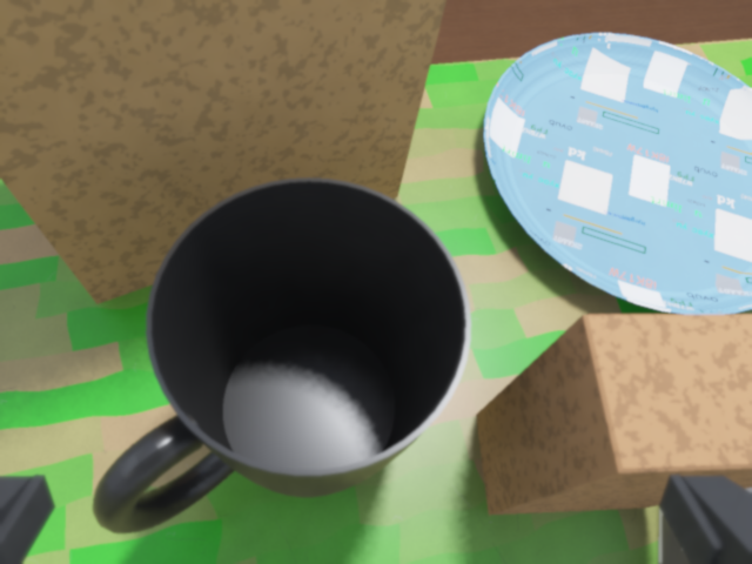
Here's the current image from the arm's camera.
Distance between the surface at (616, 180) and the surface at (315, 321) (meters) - 0.16m
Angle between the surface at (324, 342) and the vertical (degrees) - 90 degrees
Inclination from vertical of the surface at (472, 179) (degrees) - 90 degrees
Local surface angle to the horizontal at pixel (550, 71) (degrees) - 31 degrees
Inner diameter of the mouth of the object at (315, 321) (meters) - 0.07m
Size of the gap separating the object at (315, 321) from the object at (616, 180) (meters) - 0.08m
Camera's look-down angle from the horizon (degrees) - 63 degrees
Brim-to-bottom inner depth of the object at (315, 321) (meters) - 0.09m
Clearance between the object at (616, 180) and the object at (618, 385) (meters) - 0.04m
